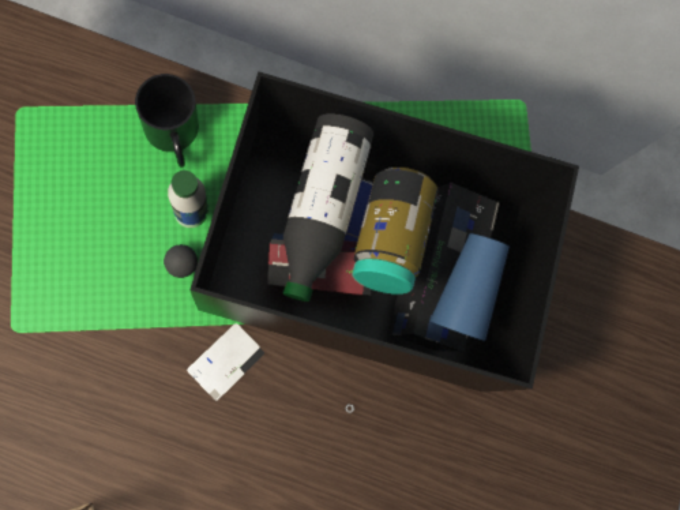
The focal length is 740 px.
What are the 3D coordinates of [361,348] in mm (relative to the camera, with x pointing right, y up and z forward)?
(25, -108, 865)

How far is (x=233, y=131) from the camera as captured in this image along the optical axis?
0.998m

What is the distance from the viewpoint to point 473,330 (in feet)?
2.768

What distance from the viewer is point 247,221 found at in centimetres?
97.3

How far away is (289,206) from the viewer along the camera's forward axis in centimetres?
98.4

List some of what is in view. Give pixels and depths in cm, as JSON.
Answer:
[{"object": "jar", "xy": [394, 231], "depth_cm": 79.4}, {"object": "ball", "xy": [180, 261], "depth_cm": 91.1}, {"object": "bottle", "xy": [325, 199], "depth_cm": 80.3}]

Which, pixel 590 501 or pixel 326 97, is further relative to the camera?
pixel 590 501

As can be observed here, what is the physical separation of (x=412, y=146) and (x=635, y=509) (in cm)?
54.2

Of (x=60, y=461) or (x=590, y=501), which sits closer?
(x=60, y=461)

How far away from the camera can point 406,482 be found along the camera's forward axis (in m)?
0.939

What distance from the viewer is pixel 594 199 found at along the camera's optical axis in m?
1.708

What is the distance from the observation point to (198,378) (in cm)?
92.6

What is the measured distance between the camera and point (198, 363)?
0.930 metres

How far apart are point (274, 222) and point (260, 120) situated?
0.134 meters

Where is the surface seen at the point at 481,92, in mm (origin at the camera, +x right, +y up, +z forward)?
(288, 332, 1543)

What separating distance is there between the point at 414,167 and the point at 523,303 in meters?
0.227

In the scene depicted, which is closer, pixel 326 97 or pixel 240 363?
pixel 326 97

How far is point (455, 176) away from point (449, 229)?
0.093 metres
